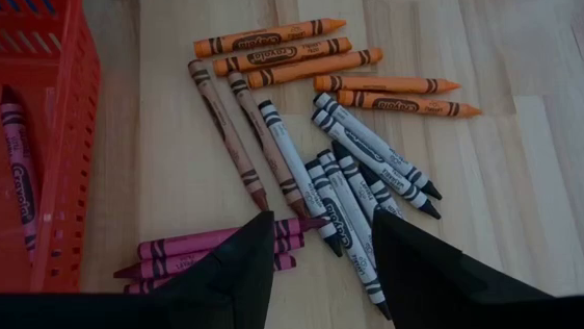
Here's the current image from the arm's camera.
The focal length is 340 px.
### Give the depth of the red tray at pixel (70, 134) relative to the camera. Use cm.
About 12.8 centimeters from the camera.

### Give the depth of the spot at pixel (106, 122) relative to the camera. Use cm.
About 17.5 centimeters from the camera.

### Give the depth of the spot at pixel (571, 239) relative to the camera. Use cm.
About 20.3 centimeters from the camera.

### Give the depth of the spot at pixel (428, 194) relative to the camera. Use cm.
About 19.1 centimeters from the camera.

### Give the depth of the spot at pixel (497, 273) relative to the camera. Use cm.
About 6.6 centimeters from the camera.

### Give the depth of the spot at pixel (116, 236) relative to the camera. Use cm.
About 16.4 centimeters from the camera.

